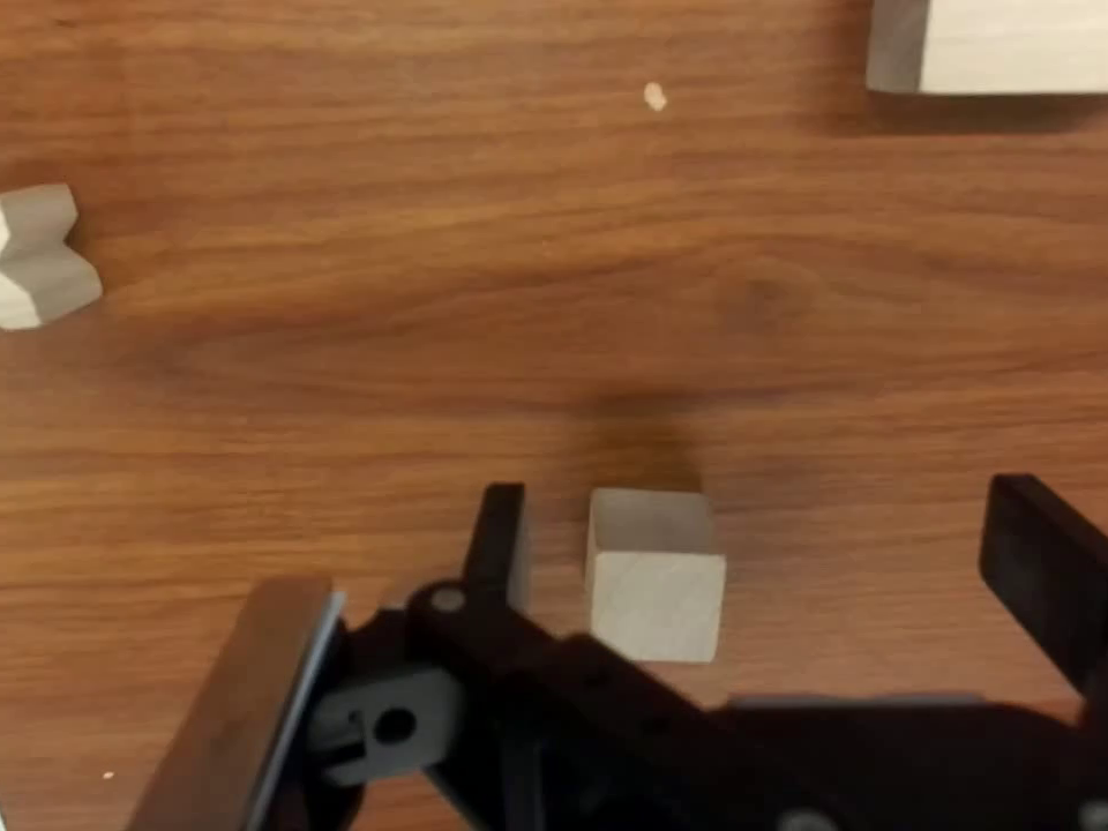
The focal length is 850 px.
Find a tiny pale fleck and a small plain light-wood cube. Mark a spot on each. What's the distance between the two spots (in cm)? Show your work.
Tiny pale fleck: at (654, 98), depth ≈ 17.6 cm
Small plain light-wood cube: at (658, 606), depth ≈ 18.5 cm
Offset in the image plane ≈ 10.8 cm
Depth offset = 18.5 - 17.6 = 0.9 cm
Distance = sqrt(offset in the image plane^2 + depth offset^2) = sqrt(10.8^2 + 0.9^2) = 10.8 cm
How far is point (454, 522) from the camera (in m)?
0.209
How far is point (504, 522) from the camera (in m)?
0.133
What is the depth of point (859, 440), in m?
0.205
